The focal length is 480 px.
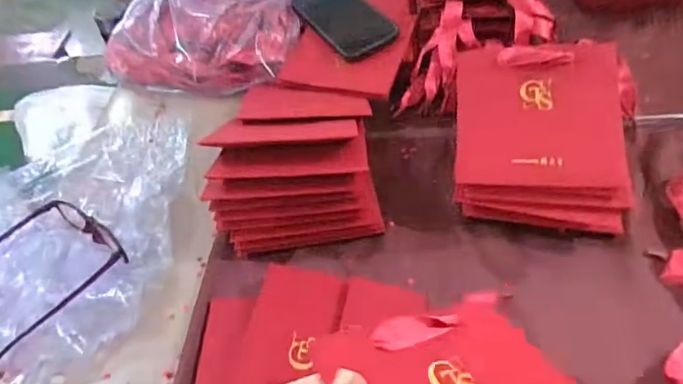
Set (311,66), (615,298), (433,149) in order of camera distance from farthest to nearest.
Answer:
(311,66) > (433,149) > (615,298)

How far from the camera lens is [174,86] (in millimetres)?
626

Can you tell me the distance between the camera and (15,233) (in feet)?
1.552

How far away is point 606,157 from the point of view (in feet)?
1.395

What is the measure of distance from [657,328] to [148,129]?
55.6cm

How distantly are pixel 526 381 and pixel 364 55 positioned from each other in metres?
0.416

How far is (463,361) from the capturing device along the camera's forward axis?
28.5 centimetres

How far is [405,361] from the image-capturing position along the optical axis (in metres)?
0.278

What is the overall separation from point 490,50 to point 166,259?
369 mm

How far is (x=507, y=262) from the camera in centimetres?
43.2

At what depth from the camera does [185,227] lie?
0.479 metres

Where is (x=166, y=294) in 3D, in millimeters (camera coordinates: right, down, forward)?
(-159, 93, 433)

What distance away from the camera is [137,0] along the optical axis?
0.681 metres

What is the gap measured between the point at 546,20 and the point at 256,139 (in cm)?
37.3

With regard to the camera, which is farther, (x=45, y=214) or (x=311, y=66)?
(x=311, y=66)

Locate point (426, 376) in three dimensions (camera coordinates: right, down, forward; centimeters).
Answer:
(4.8, 10.4, 27.1)

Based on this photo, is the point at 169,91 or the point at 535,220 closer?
the point at 535,220

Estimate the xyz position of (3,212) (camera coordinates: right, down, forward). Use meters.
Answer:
(-0.353, 0.021, 0.494)

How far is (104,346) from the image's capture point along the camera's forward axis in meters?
0.401

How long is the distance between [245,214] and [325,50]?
25.9cm

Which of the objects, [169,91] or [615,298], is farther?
[169,91]

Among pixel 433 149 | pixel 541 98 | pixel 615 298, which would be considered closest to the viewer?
pixel 615 298

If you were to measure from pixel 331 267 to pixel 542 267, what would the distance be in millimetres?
187
